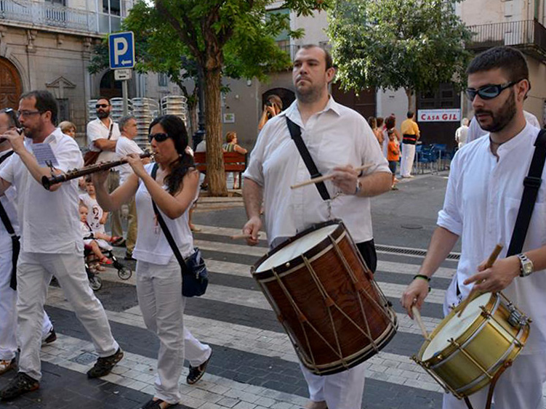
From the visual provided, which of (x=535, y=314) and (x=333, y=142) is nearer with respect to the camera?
(x=535, y=314)

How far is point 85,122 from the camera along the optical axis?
33.3 m

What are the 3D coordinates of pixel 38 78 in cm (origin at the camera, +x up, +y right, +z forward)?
(622, -1152, 3031)

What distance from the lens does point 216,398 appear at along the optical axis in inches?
176

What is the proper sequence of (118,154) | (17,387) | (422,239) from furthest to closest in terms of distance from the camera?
(422,239) → (118,154) → (17,387)

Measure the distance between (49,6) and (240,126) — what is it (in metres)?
11.9

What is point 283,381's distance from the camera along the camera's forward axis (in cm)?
475

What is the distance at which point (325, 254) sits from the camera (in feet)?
10.00

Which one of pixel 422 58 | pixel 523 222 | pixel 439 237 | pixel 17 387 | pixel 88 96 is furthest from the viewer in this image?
pixel 88 96

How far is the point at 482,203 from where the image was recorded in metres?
2.79

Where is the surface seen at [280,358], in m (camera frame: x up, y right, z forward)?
(-1.31, 0.07, 5.24)

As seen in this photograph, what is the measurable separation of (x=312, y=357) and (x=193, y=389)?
168 centimetres

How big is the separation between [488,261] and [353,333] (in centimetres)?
94

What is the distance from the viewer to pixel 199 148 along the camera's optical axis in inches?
601

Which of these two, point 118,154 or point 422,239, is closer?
point 118,154

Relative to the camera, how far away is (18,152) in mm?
4314

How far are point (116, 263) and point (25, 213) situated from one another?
340 cm

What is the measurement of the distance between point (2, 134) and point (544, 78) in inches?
1390

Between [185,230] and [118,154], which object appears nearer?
[185,230]

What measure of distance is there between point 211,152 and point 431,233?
575 centimetres

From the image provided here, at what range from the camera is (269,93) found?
112 ft

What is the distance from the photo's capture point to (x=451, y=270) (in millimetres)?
8313

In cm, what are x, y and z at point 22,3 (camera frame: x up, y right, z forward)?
(937, -1168, 2880)
